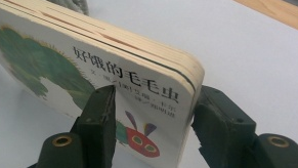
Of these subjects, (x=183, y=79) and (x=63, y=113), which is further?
(x=63, y=113)

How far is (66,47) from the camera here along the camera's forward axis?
0.095 m

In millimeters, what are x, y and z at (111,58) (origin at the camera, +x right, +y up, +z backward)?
(-14, 10, -84)

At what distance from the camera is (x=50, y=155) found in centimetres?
6.0

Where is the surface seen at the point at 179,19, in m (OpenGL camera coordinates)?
(0.042, 0.089, -0.316)

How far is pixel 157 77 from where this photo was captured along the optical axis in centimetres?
8.0

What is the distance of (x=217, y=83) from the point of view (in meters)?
0.242

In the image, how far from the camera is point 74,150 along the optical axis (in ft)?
0.205

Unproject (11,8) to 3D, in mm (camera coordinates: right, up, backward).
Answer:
(-63, 35, -99)

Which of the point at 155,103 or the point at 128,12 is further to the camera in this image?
the point at 128,12

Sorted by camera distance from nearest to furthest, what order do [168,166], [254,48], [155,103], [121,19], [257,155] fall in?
1. [257,155]
2. [155,103]
3. [168,166]
4. [254,48]
5. [121,19]

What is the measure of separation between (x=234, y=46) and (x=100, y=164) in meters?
0.251

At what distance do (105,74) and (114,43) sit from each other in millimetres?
16

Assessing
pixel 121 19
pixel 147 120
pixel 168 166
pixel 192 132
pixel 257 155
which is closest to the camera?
pixel 257 155

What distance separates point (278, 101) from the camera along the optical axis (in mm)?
227

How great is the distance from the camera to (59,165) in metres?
0.057

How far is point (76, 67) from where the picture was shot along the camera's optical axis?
0.108 m

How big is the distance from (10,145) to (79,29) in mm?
161

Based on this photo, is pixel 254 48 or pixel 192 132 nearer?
pixel 192 132

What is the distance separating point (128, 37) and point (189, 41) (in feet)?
0.694

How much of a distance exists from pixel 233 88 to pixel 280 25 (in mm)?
141

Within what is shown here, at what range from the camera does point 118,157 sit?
187 mm

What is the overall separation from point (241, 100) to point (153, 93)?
166 mm
